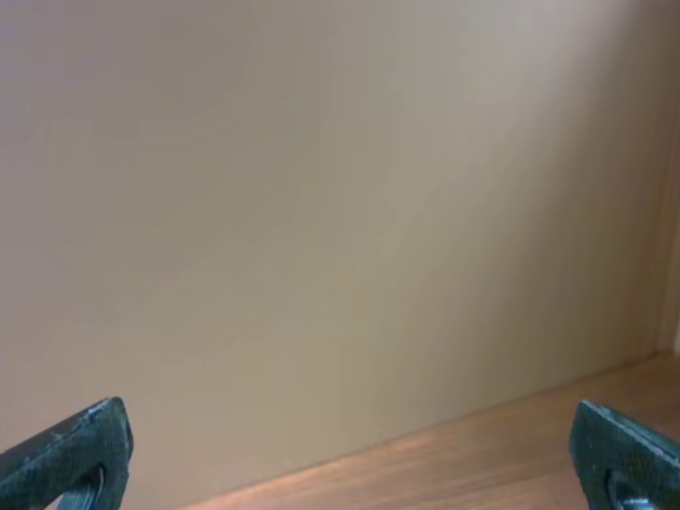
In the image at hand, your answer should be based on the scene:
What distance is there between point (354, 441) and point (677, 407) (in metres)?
0.484

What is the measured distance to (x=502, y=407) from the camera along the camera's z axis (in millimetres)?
720

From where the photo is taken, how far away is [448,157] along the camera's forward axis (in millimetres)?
519

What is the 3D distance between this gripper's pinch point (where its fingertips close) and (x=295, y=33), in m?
0.422

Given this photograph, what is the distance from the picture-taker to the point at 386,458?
2.314 ft

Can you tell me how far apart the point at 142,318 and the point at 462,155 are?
1.373 ft

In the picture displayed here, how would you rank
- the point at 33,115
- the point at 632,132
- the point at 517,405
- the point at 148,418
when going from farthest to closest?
the point at 517,405, the point at 148,418, the point at 632,132, the point at 33,115

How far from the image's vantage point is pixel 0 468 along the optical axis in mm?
65

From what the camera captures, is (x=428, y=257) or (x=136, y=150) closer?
(x=136, y=150)

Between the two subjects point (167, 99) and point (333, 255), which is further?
point (333, 255)

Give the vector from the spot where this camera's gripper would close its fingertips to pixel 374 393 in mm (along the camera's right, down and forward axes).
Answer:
(46, 165, 567)

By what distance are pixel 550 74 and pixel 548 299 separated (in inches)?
12.09

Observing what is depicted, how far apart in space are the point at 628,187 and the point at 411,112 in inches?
12.45

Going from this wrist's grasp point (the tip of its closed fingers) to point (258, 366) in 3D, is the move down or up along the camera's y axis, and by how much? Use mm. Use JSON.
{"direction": "down", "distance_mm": 111}

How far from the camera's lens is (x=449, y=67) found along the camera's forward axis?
0.472 m

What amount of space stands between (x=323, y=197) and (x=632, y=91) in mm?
382

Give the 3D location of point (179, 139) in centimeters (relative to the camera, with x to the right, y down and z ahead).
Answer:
(-15.9, -11.5, 46.4)

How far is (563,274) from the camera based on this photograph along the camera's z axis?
0.621m

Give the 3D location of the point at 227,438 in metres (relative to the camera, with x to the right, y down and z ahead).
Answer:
(-0.158, 0.259, 0.656)

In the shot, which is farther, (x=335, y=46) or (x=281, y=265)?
(x=281, y=265)

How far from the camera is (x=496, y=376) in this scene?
0.686m

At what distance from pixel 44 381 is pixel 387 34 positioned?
0.561 metres

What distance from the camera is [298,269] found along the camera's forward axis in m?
0.554

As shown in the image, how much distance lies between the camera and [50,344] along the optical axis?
54.9 centimetres

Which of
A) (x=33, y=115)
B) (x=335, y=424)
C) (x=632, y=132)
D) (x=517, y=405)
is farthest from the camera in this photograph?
(x=517, y=405)

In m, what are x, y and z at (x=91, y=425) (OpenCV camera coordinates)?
(-0.043, 0.030, 0.082)

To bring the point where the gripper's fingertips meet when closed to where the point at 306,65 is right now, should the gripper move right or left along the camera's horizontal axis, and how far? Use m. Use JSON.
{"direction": "left", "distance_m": 0.037}
